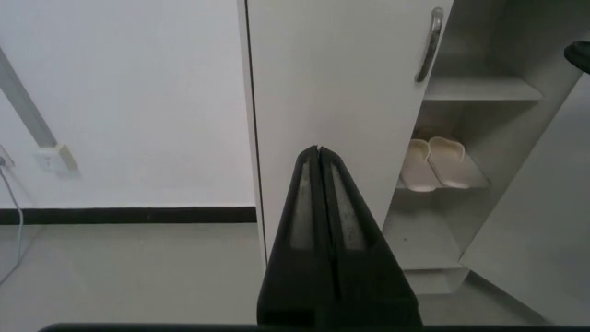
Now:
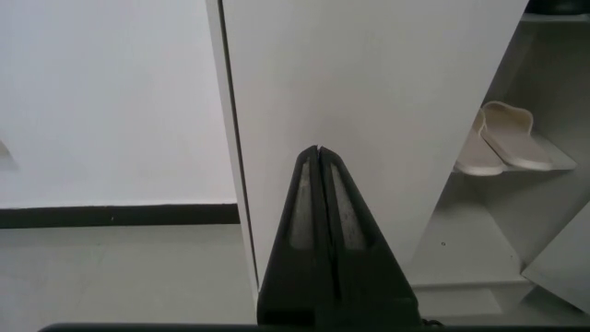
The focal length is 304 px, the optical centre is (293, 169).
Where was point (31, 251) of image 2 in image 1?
[88, 242]
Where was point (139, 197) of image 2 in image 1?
[173, 201]
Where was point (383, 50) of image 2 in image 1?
[348, 128]
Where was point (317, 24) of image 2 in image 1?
[311, 116]
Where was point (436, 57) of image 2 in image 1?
[379, 131]
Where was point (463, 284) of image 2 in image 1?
[417, 268]
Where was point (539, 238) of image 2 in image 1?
[470, 235]
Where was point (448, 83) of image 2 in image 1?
[387, 143]
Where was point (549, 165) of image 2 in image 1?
[466, 185]
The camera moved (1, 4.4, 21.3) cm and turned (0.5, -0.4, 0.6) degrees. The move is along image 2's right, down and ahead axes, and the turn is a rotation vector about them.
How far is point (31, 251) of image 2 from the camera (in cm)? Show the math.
In image 1: (88, 242)
Lens distortion: small
Corrected for the turn = (88, 242) rotated by (-0.5, 0.4, -0.6) degrees = (91, 247)
Shift in x = 91 - 31 = 60 px
Pixels from centre = 91 - 293 = -202 px
Depth = (focal length × move right - pixels from centre × move ahead) / shift = (304 × 1 - (-202) × 21.3) / 60 = (304 - (-4302.6)) / 60 = 4606.6 / 60 = 76.8 cm
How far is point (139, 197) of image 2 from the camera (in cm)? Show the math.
In image 1: (173, 201)
Lens distortion: small
Corrected for the turn = (173, 201) rotated by (-0.5, 0.4, -0.6) degrees = (176, 205)
Shift in x = 176 - 139 = 37 px
Pixels from centre = 176 - 293 = -117 px
Depth = (focal length × move right - pixels from centre × move ahead) / shift = (304 × 1 - (-117) × 21.3) / 37 = (304 - (-2492.1)) / 37 = 2796.1 / 37 = 75.6 cm
